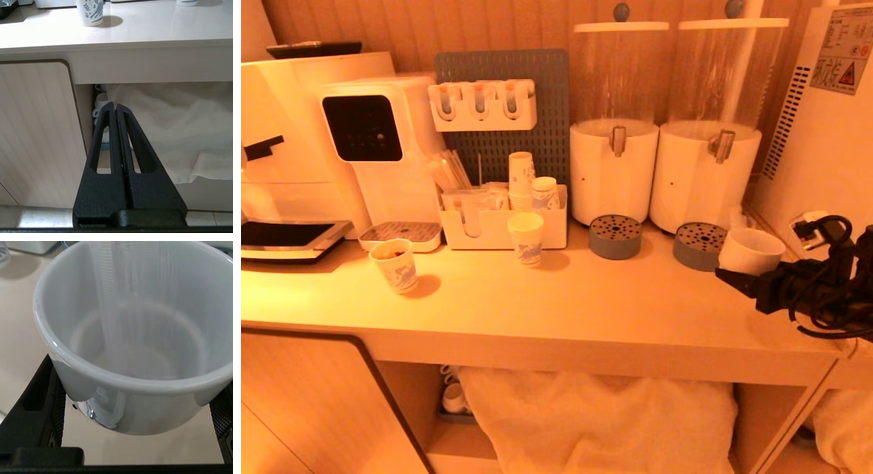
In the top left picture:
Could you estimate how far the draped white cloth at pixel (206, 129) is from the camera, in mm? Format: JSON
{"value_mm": 752}
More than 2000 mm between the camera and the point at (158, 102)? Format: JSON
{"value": false}
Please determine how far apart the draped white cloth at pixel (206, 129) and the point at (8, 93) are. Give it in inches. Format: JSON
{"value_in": 25.0}
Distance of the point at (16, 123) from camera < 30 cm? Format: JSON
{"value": false}
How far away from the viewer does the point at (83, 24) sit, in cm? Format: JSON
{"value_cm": 49.5}
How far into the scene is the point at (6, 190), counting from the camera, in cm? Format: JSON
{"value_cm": 92.2}
